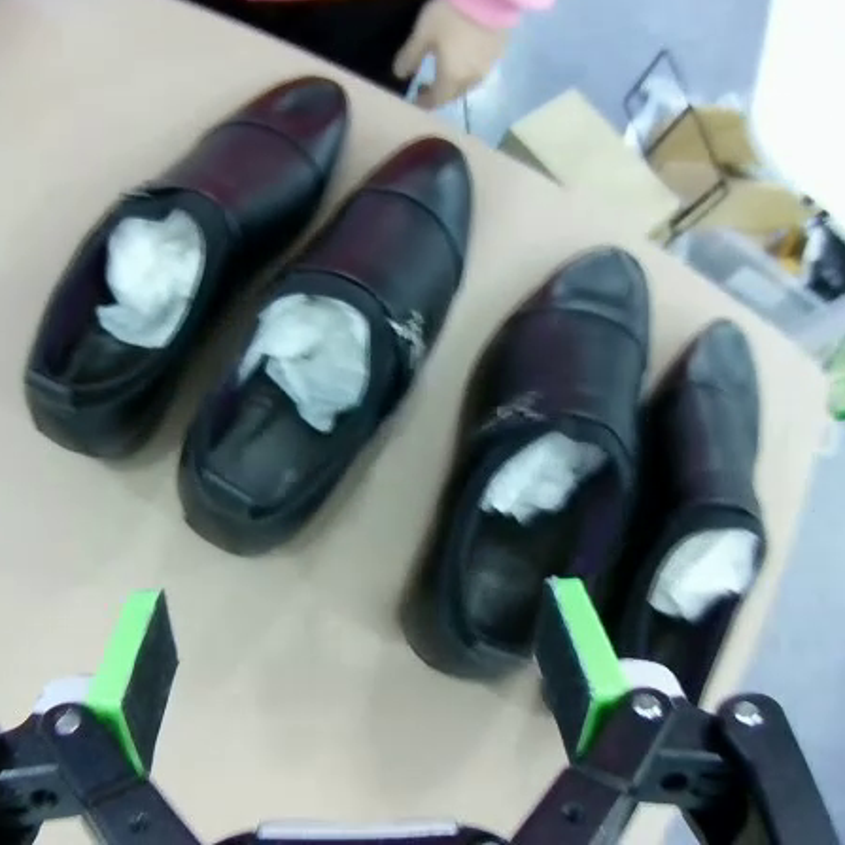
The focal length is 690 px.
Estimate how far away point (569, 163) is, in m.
1.248
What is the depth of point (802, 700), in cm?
125.2
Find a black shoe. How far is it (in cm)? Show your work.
Location: (252, 182)
Edges: (117, 204), (236, 292)
Size in the image = √((236 − 117)² + (292 − 204)²) = 148 px
Real size ≈ 7.3 cm
Depth = focal length × real size / size in the image = 690 × 7.3 / 148 = 34.0 cm
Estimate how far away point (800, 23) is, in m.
0.553
